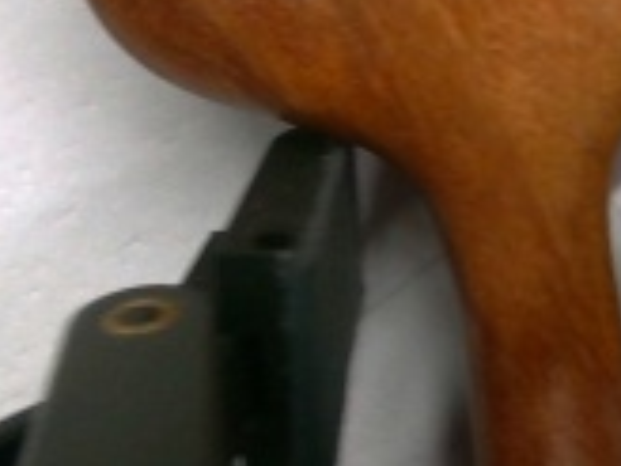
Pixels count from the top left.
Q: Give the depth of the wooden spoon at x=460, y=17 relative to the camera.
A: Approximately 74 millimetres.
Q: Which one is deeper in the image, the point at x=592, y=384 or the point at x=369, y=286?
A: It would be the point at x=369, y=286.
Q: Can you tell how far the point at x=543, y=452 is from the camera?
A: Close to 74 millimetres.
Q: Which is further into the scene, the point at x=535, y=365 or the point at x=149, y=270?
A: It's the point at x=149, y=270.
